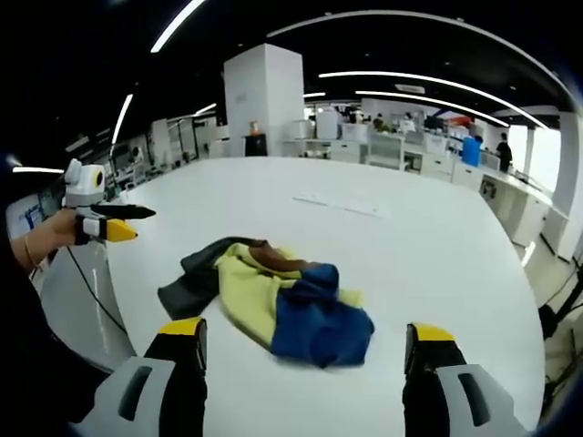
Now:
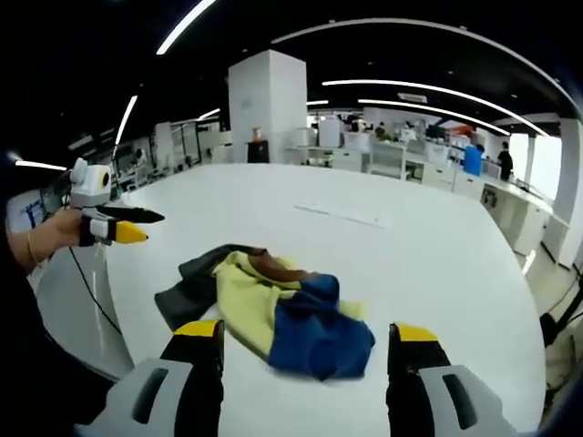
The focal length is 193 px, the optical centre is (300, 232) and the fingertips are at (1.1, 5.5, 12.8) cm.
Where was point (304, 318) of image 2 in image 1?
[305, 306]
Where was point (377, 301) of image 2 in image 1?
[376, 291]
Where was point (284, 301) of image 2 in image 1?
[285, 291]
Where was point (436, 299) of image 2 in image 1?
[435, 289]
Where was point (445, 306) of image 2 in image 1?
[444, 296]
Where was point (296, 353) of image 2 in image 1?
[297, 341]
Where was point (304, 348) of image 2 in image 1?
[305, 336]
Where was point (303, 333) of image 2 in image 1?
[304, 321]
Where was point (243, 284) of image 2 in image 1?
[245, 275]
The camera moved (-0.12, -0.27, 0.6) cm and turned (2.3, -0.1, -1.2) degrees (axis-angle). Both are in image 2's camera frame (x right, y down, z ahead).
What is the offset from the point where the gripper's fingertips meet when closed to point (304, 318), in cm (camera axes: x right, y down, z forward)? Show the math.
Match in image 1: (305, 306)
Lens distortion: small
With the camera's turn undone = (305, 306) rotated by (-2.3, 0.1, 1.2) degrees = (304, 315)
Parallax in y = 315 − 318 = -3 px, too small to triangulate
Depth by eye ≈ 21.3 cm
Right of the camera ≈ 0.4 cm
Down from the camera ≈ 10.1 cm
From the fingertips = (right, down, depth) − fingertips = (0.4, 10.1, 21.3) − (1.1, 5.5, 12.8) = (-0.7, 4.6, 8.5) cm
Between the fingers? no
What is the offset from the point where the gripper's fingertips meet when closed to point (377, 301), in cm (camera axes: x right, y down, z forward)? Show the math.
Match in image 1: (376, 291)
Lens distortion: small
With the camera's turn undone = (376, 291) rotated by (-2.3, 0.1, 1.2) degrees = (376, 301)
Parallax in x = 376 − 377 = -1 px, too small to triangulate
Depth by eye ≈ 26.1 cm
Right of the camera ≈ 11.5 cm
Down from the camera ≈ 10.4 cm
From the fingertips = (right, down, depth) − fingertips = (11.5, 10.4, 26.1) − (1.1, 5.5, 12.8) = (10.4, 4.9, 13.3) cm
Between the fingers? no
